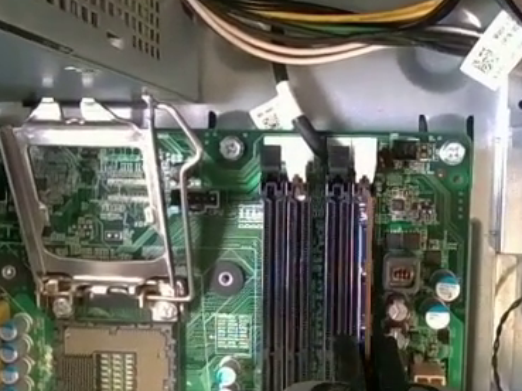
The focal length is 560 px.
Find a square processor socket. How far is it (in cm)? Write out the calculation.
Pixel: (116, 384)
Opposite edges: (57, 382), (176, 382)
Size in the image = 176 − 57 = 119 px
Physical size ≈ 4.1 cm
Distance = focal length × physical size ÷ size in the image = 560 × 4.1 ÷ 119 = 19.3 cm
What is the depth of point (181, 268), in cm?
18.5
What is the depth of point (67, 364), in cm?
18.9
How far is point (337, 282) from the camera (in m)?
0.171
